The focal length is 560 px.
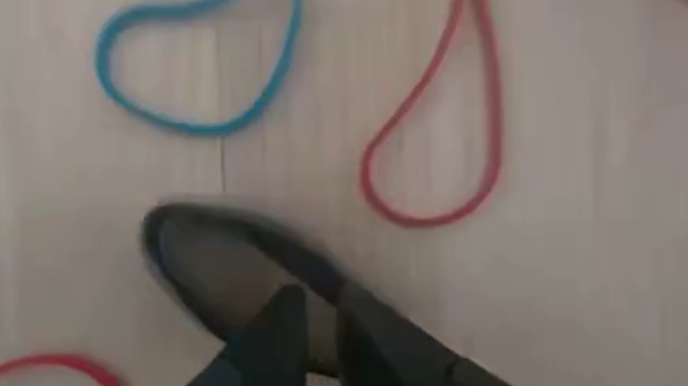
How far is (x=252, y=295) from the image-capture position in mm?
123

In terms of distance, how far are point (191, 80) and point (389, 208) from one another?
5.4 cm

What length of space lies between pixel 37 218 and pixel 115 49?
0.143ft

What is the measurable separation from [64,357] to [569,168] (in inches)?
4.74

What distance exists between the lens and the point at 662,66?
0.14m

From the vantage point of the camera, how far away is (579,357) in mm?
127

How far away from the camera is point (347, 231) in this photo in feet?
0.41

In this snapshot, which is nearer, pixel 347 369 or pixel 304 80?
pixel 347 369

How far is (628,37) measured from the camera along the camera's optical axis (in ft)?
0.45

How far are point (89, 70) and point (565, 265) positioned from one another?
11.6 centimetres

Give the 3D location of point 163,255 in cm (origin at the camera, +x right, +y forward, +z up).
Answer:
(-4.1, 12.2, -1.4)

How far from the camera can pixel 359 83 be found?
0.13 m

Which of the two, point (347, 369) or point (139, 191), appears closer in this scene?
point (347, 369)

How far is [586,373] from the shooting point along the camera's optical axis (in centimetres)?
12.7

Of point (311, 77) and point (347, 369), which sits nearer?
point (347, 369)

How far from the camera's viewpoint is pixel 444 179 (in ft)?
0.42

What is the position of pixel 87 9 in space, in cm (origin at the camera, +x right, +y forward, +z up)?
(-6.0, 12.7, 4.3)
